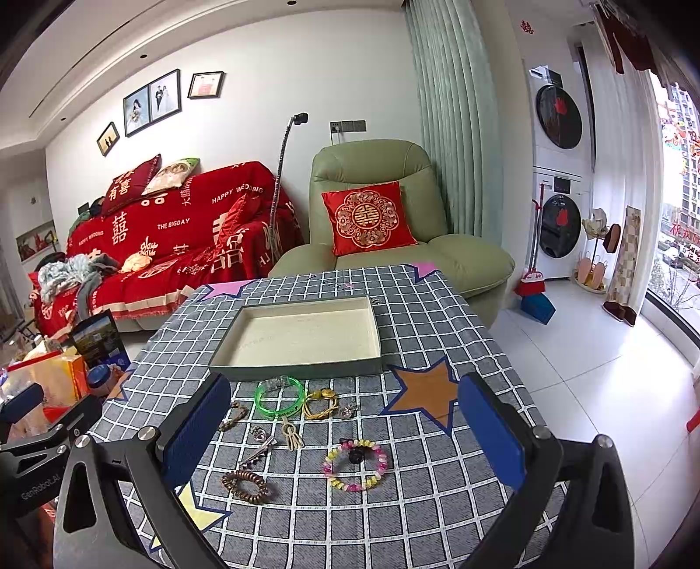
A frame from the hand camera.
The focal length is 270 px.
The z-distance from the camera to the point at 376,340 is 18 inches.
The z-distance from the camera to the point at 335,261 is 48 inches.
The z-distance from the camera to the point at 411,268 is 30 inches.
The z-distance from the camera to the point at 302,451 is 12 inches.
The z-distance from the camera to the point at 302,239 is 75 inches.
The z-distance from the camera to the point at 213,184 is 63 inches.
